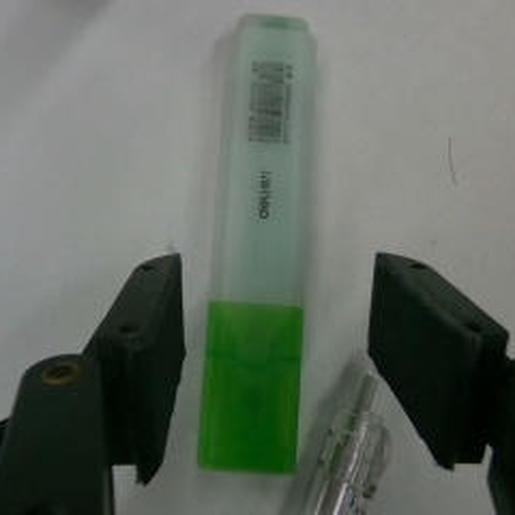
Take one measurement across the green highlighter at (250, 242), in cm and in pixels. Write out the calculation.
Physical size ≈ 2.1 cm
Edges: (220, 241), (303, 246)
Size in pixels = √((303 − 220)² + (246 − 241)²) = 83 px
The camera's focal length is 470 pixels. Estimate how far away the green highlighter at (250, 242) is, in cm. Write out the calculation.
Depth = focal length × physical size ÷ size in pixels = 470 × 2.1 ÷ 83 = 11.9 cm
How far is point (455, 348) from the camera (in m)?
0.07
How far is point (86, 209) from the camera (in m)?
0.14
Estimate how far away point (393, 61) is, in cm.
14.3
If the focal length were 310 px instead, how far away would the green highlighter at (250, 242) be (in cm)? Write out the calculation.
Depth = focal length × physical size ÷ size in pixels = 310 × 2.1 ÷ 83 = 7.8 cm
